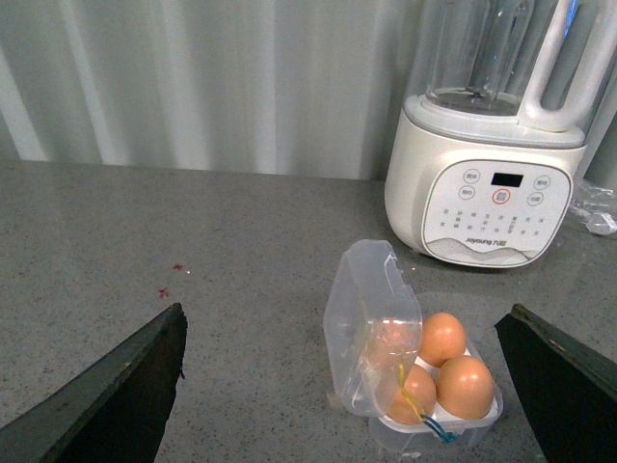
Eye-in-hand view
The range from the camera to the point at column 565, row 433 is 8 cm.
The distance of the point at column 238, row 76 from the point at column 316, row 266 is about 35 cm.
The range from the camera to the point at column 51, row 24 is 58 cm.
